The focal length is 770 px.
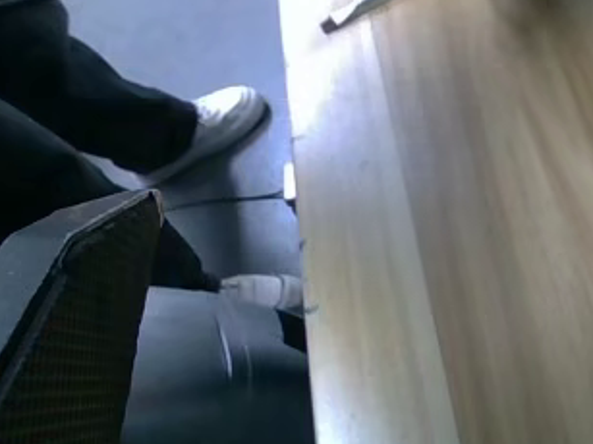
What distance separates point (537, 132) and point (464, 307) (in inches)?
3.20

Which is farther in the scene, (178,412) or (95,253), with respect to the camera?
(178,412)

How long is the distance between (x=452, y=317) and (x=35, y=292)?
0.760ft

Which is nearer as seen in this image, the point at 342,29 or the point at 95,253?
the point at 95,253

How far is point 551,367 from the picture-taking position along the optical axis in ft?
0.842

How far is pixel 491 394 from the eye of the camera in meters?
0.263

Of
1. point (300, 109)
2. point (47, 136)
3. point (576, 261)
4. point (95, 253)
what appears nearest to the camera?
point (95, 253)

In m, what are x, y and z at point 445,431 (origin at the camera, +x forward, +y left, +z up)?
(0.266, -0.051, -0.072)

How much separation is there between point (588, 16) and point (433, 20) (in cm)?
8.0

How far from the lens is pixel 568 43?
32.2 cm

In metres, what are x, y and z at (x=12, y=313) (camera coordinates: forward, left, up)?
(0.069, 0.025, -0.008)

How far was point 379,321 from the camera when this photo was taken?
0.992 ft

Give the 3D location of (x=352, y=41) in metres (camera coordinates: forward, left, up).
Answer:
(0.399, -0.030, 0.096)

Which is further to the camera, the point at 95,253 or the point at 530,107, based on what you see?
the point at 530,107

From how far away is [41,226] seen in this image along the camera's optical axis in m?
0.085

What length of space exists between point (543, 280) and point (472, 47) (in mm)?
130

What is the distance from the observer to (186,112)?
1.414 m

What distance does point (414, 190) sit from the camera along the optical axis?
1.069ft

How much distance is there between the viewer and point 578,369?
0.251 meters

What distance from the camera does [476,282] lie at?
288mm

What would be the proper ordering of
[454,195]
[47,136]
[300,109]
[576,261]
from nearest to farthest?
[576,261] → [454,195] → [300,109] → [47,136]

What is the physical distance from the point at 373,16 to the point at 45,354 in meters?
0.358

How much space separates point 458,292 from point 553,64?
0.112 m
